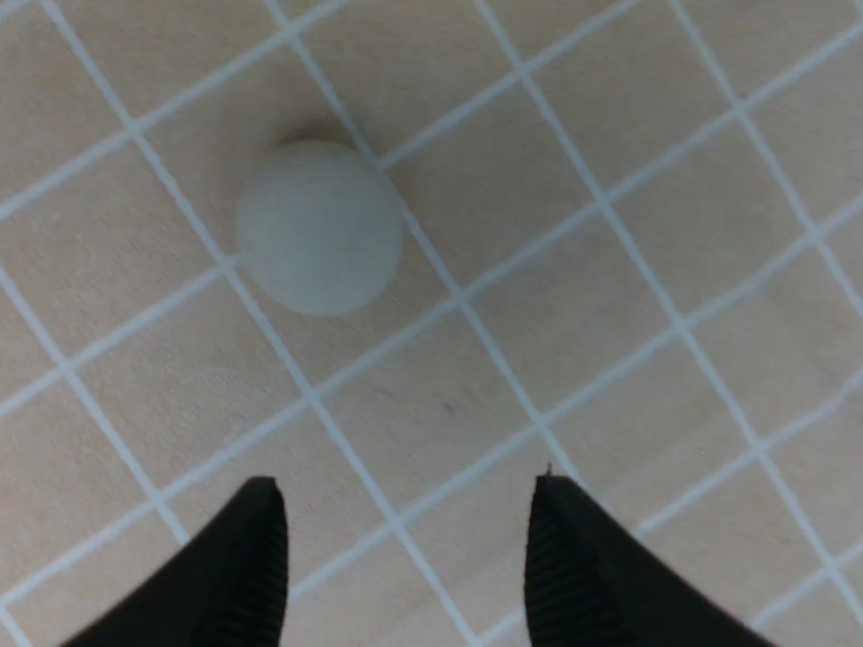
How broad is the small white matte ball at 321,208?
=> 0.04 m
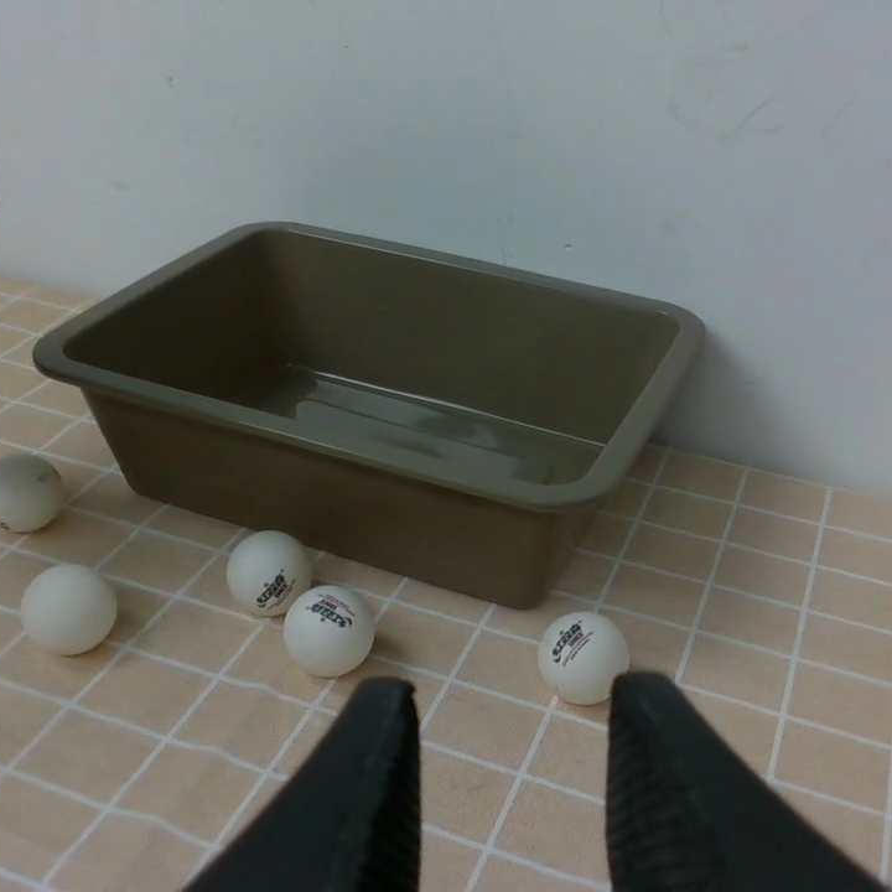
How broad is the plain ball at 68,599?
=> 0.04 m
